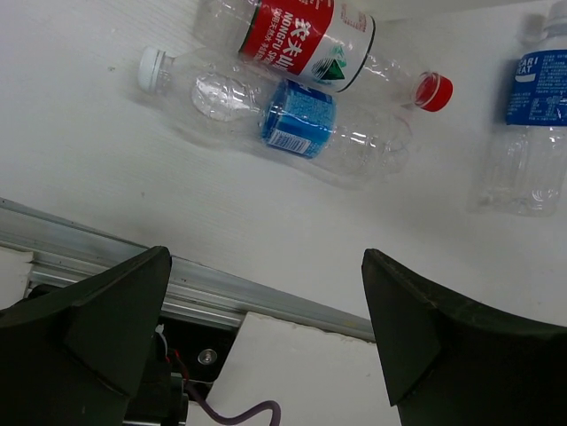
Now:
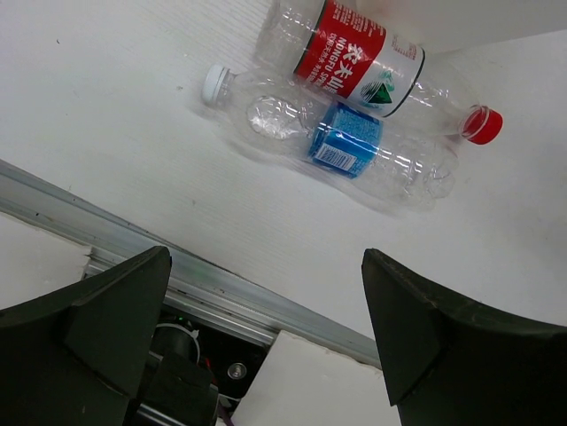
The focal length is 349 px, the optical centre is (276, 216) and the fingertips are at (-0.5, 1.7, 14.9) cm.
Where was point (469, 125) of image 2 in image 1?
[421, 93]
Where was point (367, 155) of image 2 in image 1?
[321, 138]
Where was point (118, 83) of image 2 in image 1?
[37, 67]
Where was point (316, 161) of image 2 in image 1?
[270, 145]
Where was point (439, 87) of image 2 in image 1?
[391, 57]
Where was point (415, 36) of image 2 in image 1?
[365, 6]
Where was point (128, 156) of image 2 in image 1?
[62, 150]
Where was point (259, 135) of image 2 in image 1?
[207, 120]
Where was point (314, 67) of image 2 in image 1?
[260, 45]
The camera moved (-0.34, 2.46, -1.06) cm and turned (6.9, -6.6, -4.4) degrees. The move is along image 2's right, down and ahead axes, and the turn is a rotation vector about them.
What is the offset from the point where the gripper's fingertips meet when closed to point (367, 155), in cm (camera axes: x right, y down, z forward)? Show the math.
Match in image 1: (321, 138)
Lens distortion: small
Corrected for the turn = (321, 138) rotated by (-6.9, 6.6, 4.4) degrees = (366, 185)
Parallax in y = 185 − 155 = 30 px
Pixels from centre = 185 − 216 = -31 px
Depth = (focal length × move down − pixels from centre × move ahead) / parallax = (349 × 2.46 − (-31) × (-1.06)) / 30 = (858.54 − 32.86) / 30 = 825.68 / 30 = 27.5 cm
Right of the camera = (x − centre x) × depth / focal length = (367 − 276) × 27.5 / 349 = 7.2 cm
Down from the camera = (y − centre y) × depth / focal length = (155 − 216) × 27.5 / 349 = -4.8 cm
Offset = (right, down, depth) − fingertips = (7.2, -4.8, 27.5) − (-0.5, 1.7, 14.9) = (7.7, -6.5, 12.6) cm
Between the fingers? no
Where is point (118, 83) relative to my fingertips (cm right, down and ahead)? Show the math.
Match in image 1: (37, 67)
Lens distortion: small
Corrected for the turn = (37, 67) rotated by (-6.9, 6.6, 4.4) degrees = (110, 108)
Parallax in y = 108 − 83 = 25 px
Pixels from centre = 108 − 216 = -108 px
Depth = (focal length × move down − pixels from centre × move ahead) / parallax = (349 × 2.46 − (-108) × (-1.06)) / 25 = (858.54 − 114.48) / 25 = 744.06 / 25 = 29.8 cm
Right of the camera ≈ -13.7 cm
Down from the camera ≈ -11.4 cm
Offset = (right, down, depth) − fingertips = (-13.7, -11.4, 29.8) − (-0.5, 1.7, 14.9) = (-13.2, -13.1, 14.9) cm
Between the fingers? no
